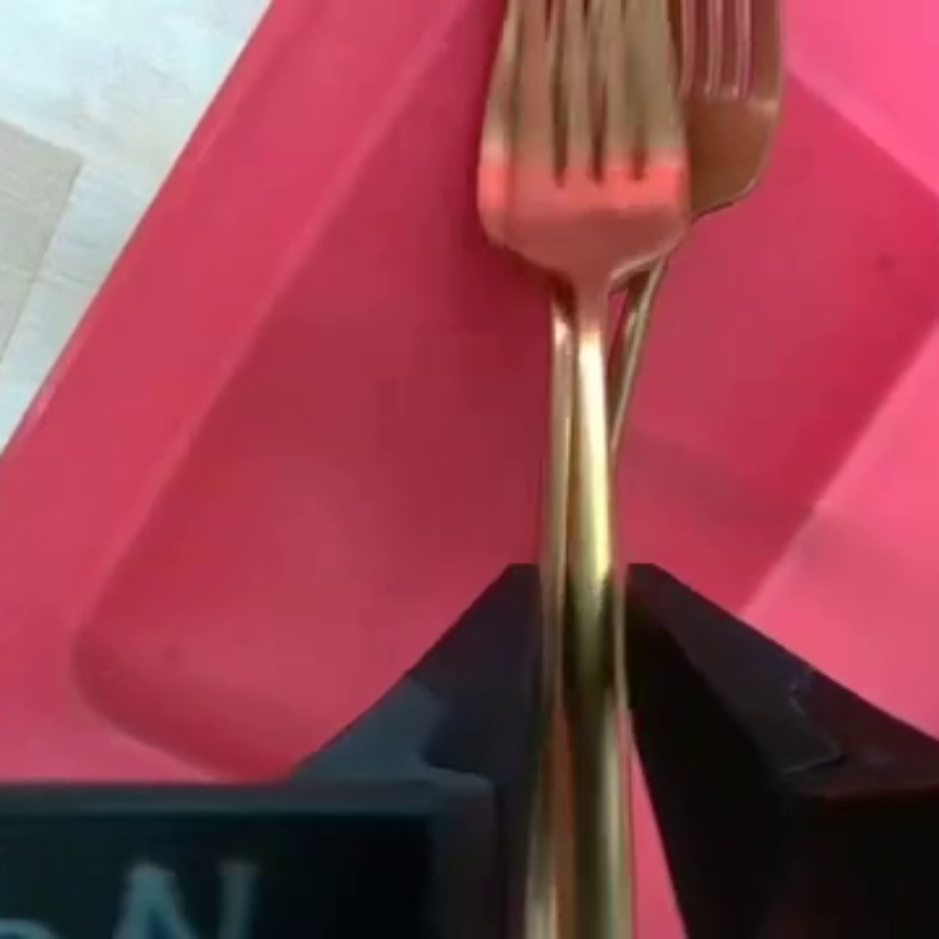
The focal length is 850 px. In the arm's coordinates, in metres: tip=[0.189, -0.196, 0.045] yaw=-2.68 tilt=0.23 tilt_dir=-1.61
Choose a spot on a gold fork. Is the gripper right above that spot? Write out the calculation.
Gold fork: pixel (577, 389)
Spot straight below the gripper: (595, 600)
Error right in the image: about -0.001 m
Error up in the image: about 0.027 m
Image right, in the arm's axes = (cos(yaw), sin(yaw)) = (cos(-2.68), sin(-2.68)) = (-0.895, -0.445)
Image up, in the arm's axes = (-sin(yaw), cos(yaw)) = (0.445, -0.895)
Move = error right * image right + error up * image up = -0.001 * (-0.895, -0.445) + 0.027 * (0.445, -0.895) = (0.013, -0.024) m
New position = tip + move = (0.189, -0.196) + (0.013, -0.024) = (0.202, -0.220) m
Length of the move = sqrt(0.013^2 + (-0.024)^2) = 0.027 m
Lined up (within 0.02 m)? 0.027 >= 0.02, so no
